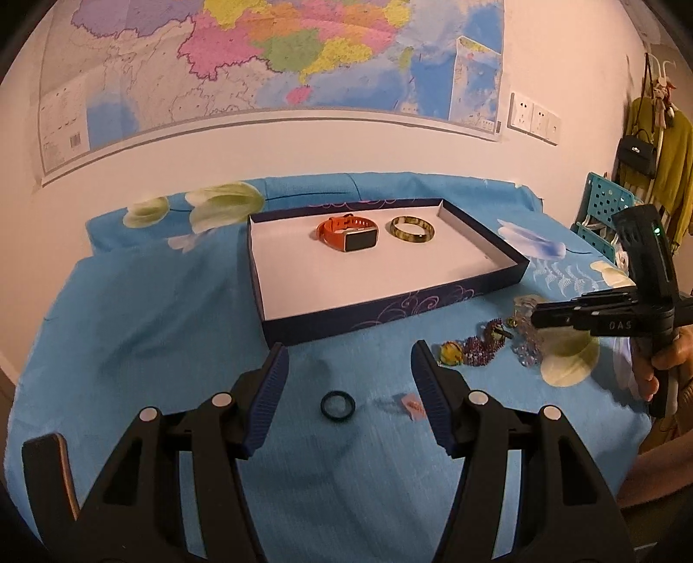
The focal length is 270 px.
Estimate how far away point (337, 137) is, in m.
0.38
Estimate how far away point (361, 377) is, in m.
0.18
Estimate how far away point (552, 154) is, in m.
0.54
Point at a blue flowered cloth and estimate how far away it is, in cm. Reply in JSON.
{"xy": [155, 319], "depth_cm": 19.4}
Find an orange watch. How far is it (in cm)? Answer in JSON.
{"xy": [347, 233], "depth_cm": 29.0}
